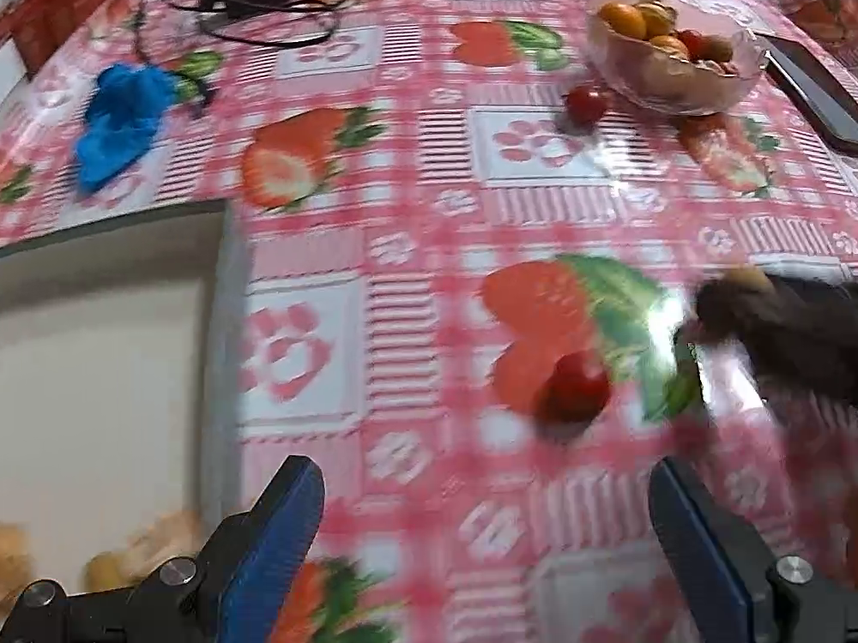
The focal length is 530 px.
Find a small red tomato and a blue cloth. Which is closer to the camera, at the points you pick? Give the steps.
Small red tomato: at (581, 386), depth ≈ 18.1 cm
Blue cloth: at (123, 115), depth ≈ 26.8 cm
Compare the depths: 18.1 < 26.8
Answer: small red tomato
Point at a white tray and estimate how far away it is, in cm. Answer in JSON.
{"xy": [66, 390], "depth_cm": 17.7}
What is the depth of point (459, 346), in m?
0.204
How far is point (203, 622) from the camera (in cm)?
6.5
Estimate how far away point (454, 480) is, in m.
0.175
